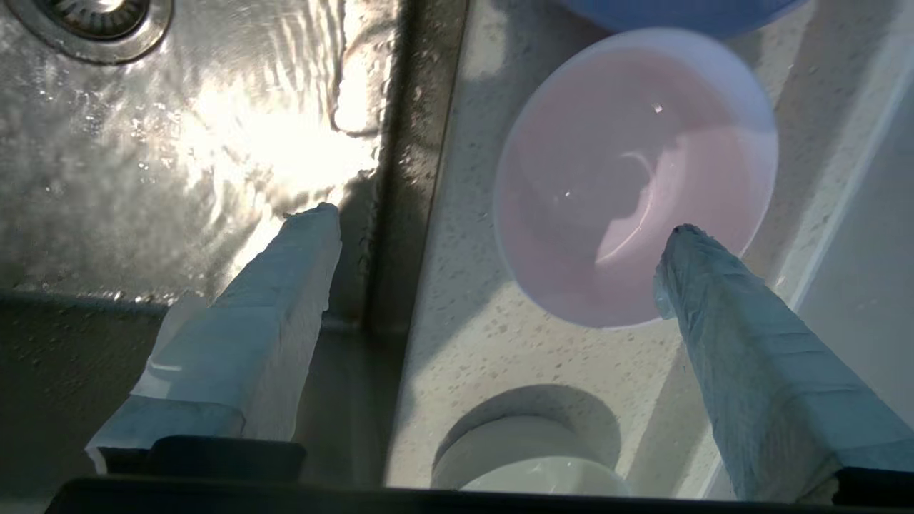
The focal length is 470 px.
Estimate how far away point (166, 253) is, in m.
0.42
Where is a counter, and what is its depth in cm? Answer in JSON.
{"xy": [458, 336], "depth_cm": 24.4}
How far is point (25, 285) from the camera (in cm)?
40.2
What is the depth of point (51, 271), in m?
0.40
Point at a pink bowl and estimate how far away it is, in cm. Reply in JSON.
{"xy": [629, 179], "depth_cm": 22.5}
